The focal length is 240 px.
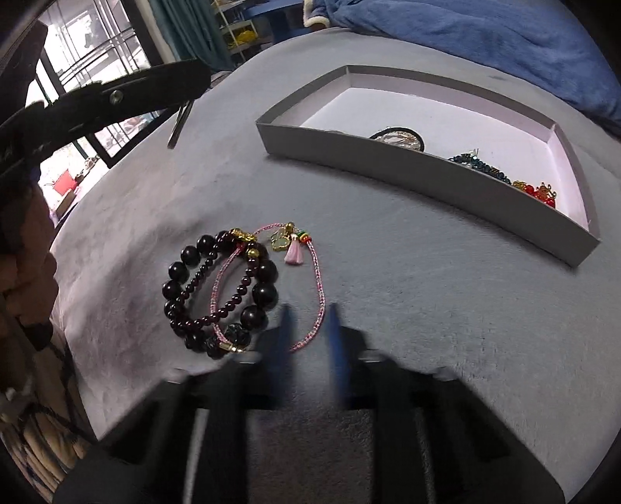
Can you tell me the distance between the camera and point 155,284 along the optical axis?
0.16 metres

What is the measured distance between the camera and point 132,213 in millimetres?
224

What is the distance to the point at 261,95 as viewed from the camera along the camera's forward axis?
1.066 ft

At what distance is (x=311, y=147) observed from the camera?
172 mm

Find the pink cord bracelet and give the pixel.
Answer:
(318, 287)

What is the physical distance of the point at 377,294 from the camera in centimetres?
12.2

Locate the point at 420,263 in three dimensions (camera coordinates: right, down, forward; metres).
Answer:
(0.064, 0.005, 0.126)

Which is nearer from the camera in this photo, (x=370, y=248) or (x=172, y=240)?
(x=370, y=248)

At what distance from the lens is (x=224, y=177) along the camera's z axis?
209 mm

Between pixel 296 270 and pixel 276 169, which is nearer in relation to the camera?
pixel 296 270

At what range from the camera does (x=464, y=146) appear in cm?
16.9

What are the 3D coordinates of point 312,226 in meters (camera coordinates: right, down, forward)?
(0.003, -0.018, 0.155)

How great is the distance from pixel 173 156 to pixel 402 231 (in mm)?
304

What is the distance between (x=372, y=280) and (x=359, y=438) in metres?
0.08

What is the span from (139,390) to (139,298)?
74 mm

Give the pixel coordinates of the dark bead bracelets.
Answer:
(217, 287)

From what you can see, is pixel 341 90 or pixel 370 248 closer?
pixel 370 248

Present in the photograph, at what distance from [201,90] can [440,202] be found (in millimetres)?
155

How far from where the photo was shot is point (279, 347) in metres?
0.09
